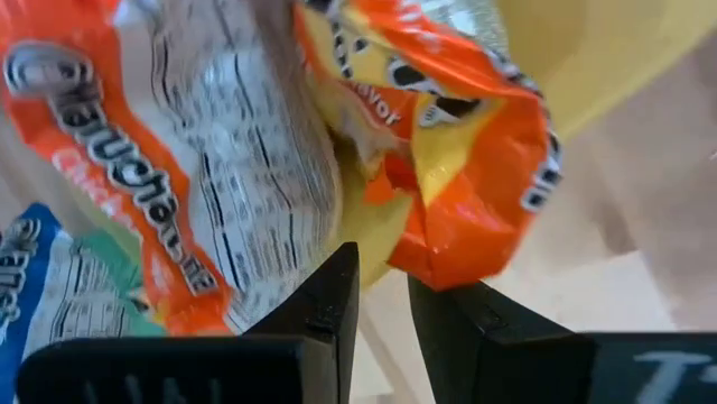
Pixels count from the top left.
What's the sideways correction so the jaws line up with the packet near (63, 303)?

left: 12.6 cm

From the fingertips, how far forward (along the gripper axis) is the packet near (63, 303)?

2.3 cm

up or down, gripper frame, gripper line to the packet near (63, 303), how far

down: 3.1 cm

